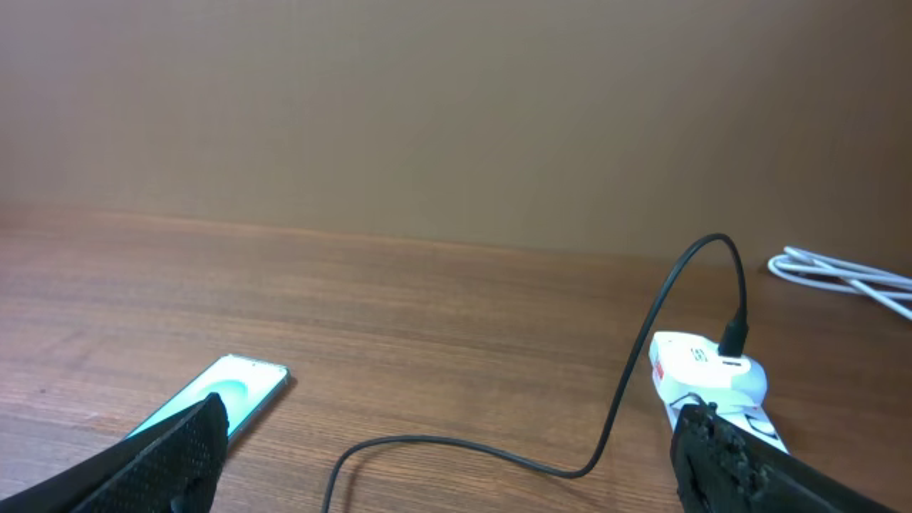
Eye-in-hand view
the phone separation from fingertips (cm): 32.5
